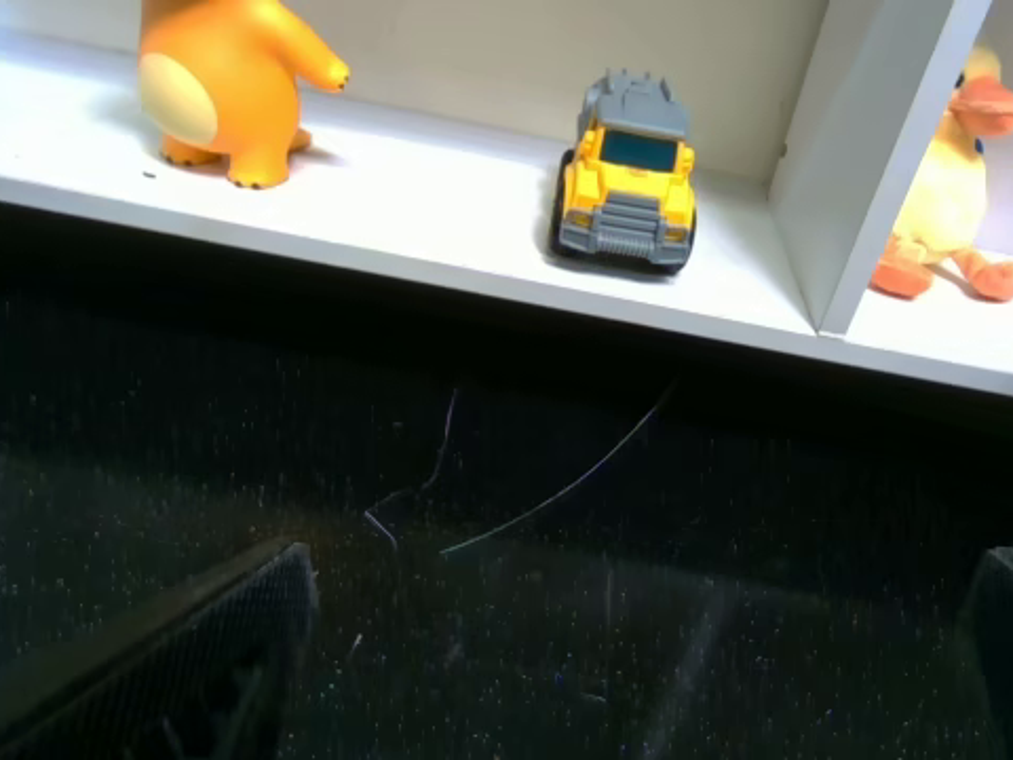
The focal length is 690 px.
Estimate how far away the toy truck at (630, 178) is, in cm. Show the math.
Real span: about 8.3 cm
Endpoints: (617, 257), (648, 73)
Apparent span = sqrt((648 - 617)^2 + (257 - 73)^2) = 187 px
Depth = focal length * real span / apparent span = 690 * 8.3 / 187 = 30.6 cm
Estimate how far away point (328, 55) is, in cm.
29.9
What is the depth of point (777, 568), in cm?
30.9
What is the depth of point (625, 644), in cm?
26.3
